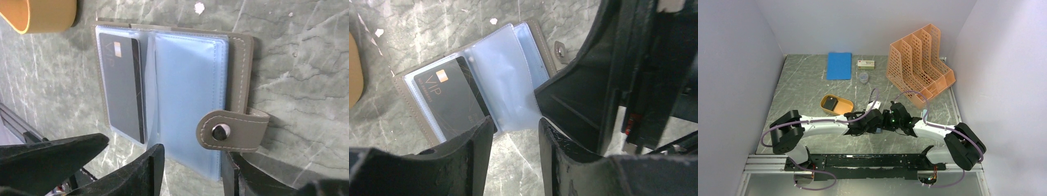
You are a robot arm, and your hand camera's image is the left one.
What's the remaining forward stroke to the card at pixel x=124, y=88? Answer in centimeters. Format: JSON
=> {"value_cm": 5.9}
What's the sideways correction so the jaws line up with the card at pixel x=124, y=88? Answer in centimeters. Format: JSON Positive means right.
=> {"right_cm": -5.7}
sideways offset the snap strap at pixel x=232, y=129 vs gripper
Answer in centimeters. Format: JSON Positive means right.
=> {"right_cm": 2.2}
